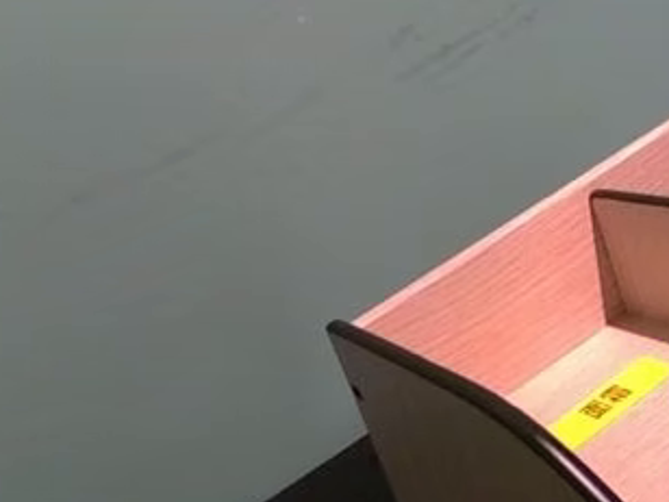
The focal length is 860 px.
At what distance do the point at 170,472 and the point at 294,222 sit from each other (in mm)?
140

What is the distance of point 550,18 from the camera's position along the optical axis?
1.484ft

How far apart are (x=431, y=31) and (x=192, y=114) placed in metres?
0.128

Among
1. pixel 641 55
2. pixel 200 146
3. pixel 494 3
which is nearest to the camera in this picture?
pixel 200 146

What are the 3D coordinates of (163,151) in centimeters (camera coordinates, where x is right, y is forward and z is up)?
(-7.8, 38.4, 4.6)

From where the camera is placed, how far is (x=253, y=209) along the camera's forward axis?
1.353 feet

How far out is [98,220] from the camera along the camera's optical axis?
380 mm

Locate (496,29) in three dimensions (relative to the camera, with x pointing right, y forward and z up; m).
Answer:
(0.082, 0.440, 0.113)

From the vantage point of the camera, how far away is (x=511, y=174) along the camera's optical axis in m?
0.471

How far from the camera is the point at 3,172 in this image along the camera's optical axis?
355mm

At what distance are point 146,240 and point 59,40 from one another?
0.331ft

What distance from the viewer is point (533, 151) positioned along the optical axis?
473mm

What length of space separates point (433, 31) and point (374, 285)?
0.435 ft

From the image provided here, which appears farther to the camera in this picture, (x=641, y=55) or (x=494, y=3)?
(x=641, y=55)

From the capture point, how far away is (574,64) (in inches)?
18.40

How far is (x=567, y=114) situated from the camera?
18.70 inches

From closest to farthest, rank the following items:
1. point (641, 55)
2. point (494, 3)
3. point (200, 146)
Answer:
point (200, 146) → point (494, 3) → point (641, 55)

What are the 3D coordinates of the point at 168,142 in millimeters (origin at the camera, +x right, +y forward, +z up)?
(-76, 383, 49)

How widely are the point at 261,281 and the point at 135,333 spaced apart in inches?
2.62

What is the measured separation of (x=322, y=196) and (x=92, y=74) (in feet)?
0.425

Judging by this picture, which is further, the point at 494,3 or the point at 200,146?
the point at 494,3

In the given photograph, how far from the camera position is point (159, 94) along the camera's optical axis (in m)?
0.374
